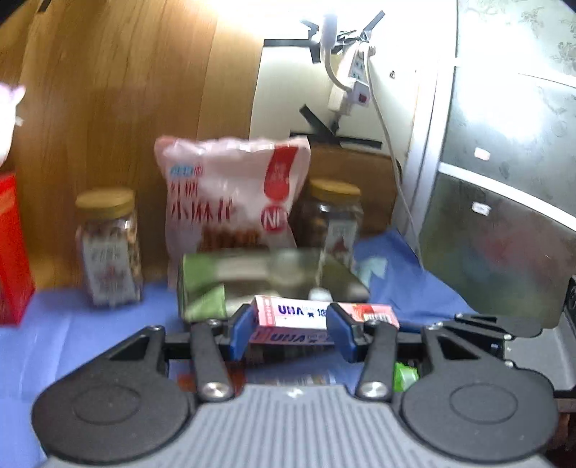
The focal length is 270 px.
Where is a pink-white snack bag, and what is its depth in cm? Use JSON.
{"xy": [229, 193], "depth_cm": 36.8}
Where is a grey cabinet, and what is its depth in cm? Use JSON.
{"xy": [504, 179], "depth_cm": 41.2}
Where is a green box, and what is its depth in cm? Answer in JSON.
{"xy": [259, 278], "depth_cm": 30.5}
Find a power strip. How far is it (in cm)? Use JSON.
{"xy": [350, 79], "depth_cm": 38.3}
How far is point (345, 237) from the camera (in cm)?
45.2
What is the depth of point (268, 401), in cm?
5.7
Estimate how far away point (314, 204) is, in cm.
43.5
